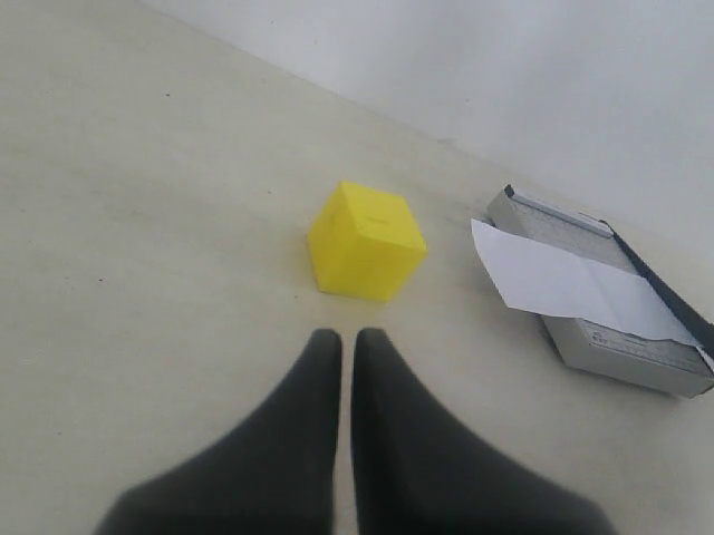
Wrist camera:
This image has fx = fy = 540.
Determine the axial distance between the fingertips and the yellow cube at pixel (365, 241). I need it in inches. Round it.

9

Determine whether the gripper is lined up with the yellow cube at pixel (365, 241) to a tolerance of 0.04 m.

no

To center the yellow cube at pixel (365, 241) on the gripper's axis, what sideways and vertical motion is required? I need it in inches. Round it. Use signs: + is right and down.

(1, 2)

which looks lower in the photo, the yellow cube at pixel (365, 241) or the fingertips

the fingertips

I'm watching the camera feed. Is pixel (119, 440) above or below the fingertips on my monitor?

below

